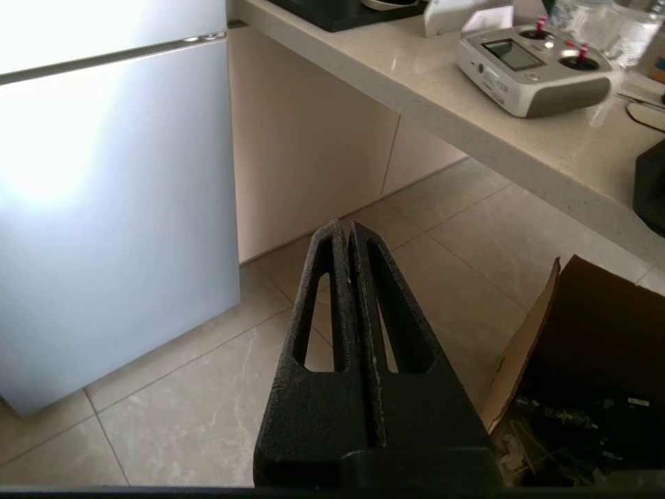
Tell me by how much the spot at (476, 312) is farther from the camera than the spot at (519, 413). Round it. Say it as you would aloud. Thirty-five centimetres
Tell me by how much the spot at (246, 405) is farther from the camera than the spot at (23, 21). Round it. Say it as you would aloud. Fifty-two centimetres
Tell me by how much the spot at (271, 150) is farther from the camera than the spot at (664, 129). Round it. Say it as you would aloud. Fifty-six centimetres
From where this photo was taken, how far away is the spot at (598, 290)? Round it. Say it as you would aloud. One hundred centimetres
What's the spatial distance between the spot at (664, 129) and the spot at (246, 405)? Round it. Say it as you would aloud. Ninety-seven centimetres
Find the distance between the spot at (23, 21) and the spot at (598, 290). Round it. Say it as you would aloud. One hundred fifteen centimetres
